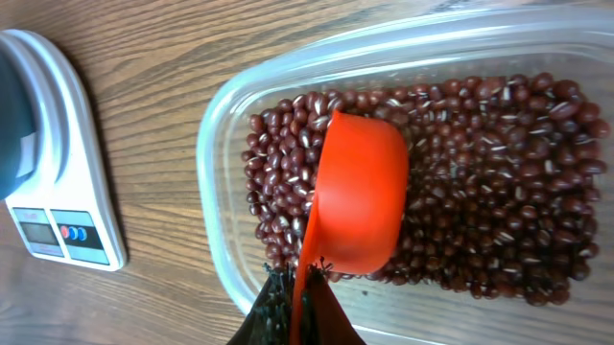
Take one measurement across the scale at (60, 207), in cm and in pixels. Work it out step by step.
Physical span ≈ 21.5 cm
Edges: (17, 29), (75, 264)
Span in pixels = √((75 − 17)² + (264 − 29)²) = 242 px
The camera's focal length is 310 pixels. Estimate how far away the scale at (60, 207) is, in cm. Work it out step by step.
Depth = focal length × physical span / span in pixels = 310 × 21.5 / 242 = 27.5 cm
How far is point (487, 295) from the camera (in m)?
0.13
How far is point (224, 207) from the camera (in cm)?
13.7
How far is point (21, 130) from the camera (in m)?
0.23
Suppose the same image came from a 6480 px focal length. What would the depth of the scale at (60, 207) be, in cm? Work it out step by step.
Depth = focal length × physical span / span in pixels = 6480 × 21.5 / 242 = 575.7 cm
